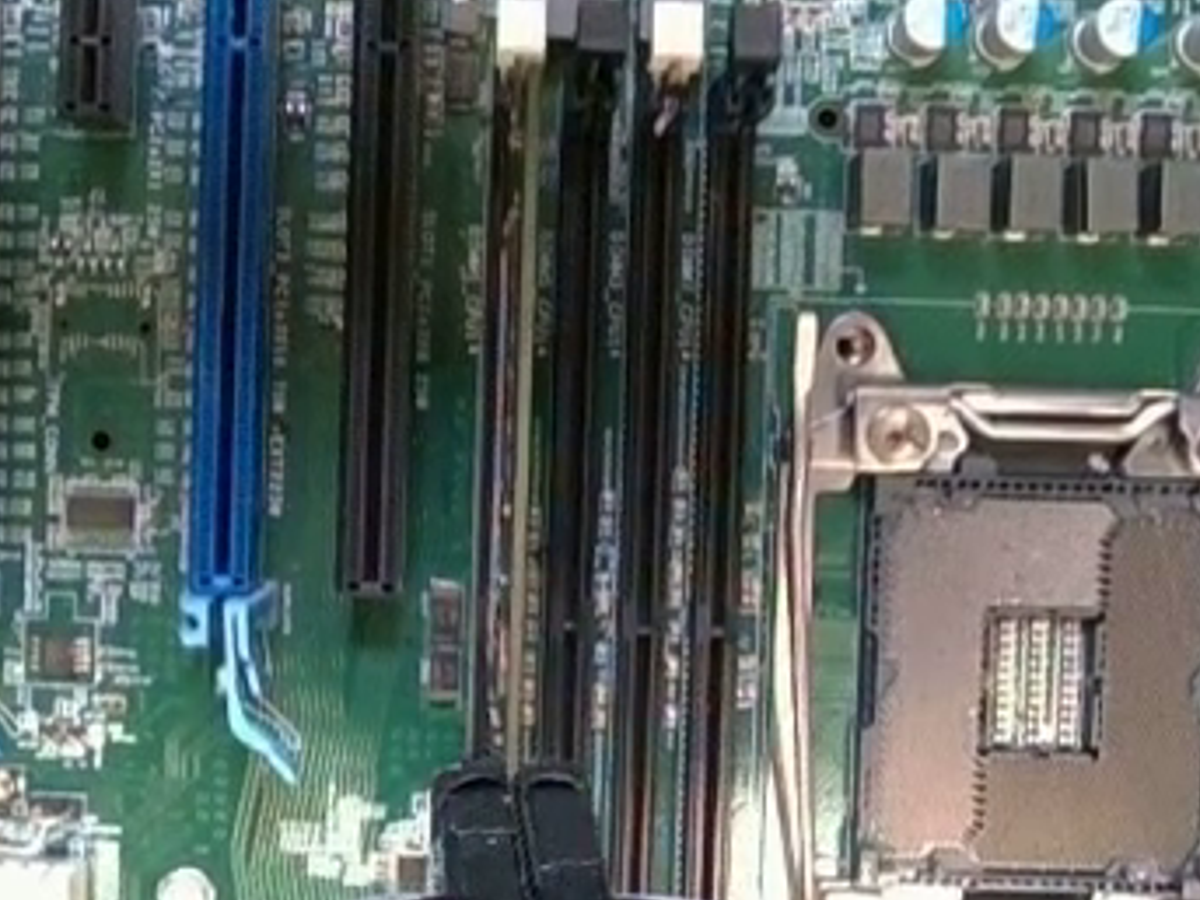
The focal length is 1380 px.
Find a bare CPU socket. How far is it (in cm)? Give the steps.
Location: (1037, 635)
Edge pixels: (1033, 882), (1047, 483)
Size in pixels = √((1047 - 1033)² + (882 - 483)²) = 399 px
Actual size ≈ 5.7 cm
Depth = focal length · actual size / size in pixels = 1380 · 5.7 / 399 = 19.7 cm
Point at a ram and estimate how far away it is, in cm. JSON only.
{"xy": [505, 411], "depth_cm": 19.7}
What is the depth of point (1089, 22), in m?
0.191
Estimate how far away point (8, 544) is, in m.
0.201
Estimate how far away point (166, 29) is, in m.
0.200
